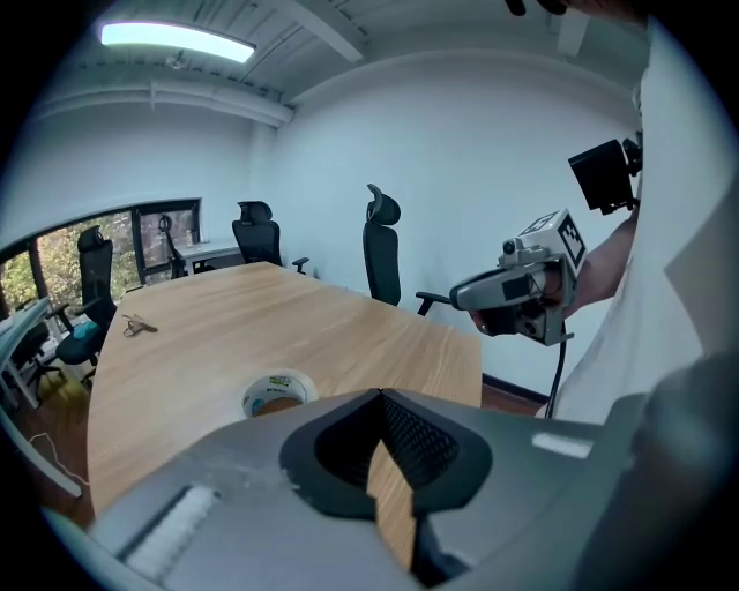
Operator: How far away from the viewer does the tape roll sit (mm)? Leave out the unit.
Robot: 224
